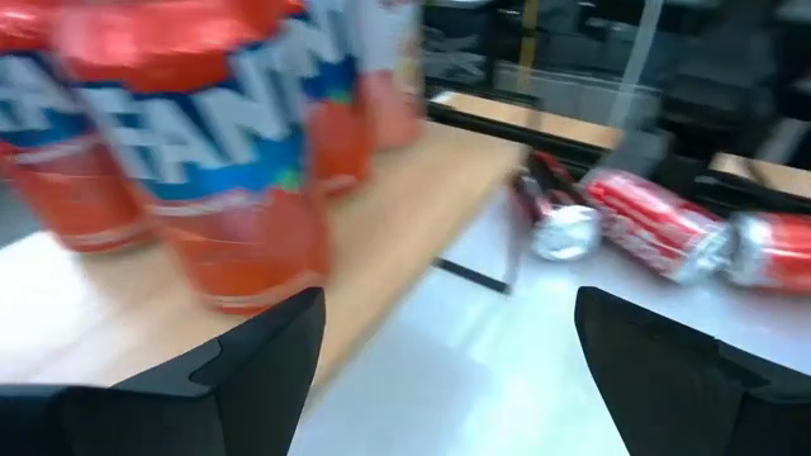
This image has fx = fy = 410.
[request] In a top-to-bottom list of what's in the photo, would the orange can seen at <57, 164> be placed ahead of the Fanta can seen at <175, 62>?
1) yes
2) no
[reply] 2
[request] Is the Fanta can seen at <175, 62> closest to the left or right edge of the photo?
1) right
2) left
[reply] 2
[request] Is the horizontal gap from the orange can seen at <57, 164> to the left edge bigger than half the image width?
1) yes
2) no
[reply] 2
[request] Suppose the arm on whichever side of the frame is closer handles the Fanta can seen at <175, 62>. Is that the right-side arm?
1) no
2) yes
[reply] 1
